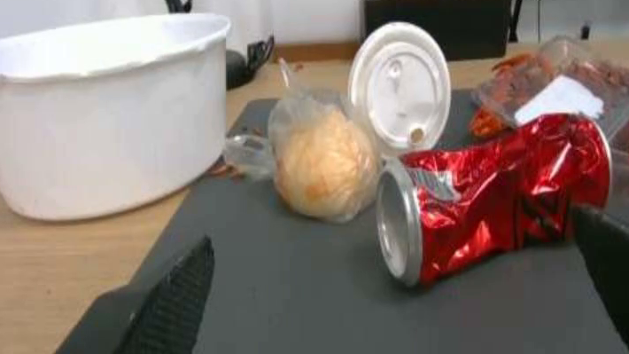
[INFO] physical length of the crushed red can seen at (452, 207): 14 cm
